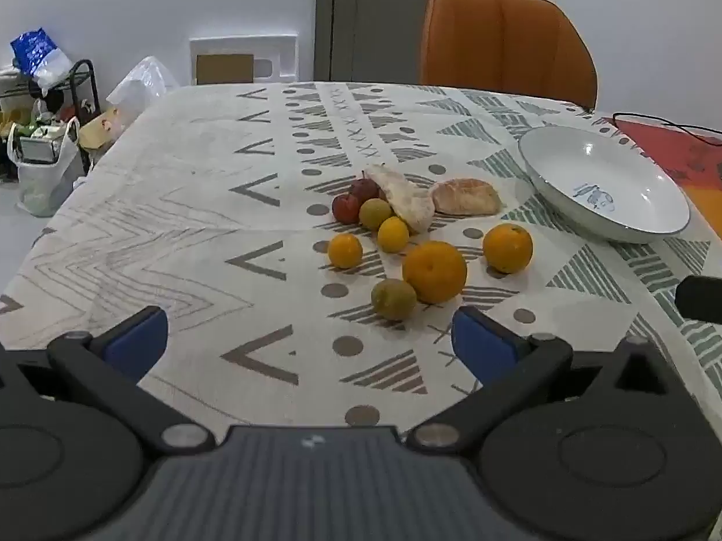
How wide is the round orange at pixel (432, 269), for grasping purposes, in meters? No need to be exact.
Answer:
0.04 m
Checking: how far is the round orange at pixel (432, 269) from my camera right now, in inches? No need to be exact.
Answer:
10 in
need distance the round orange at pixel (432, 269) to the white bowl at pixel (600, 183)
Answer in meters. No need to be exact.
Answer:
0.30 m
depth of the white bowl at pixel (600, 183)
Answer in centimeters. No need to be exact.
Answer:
41 cm
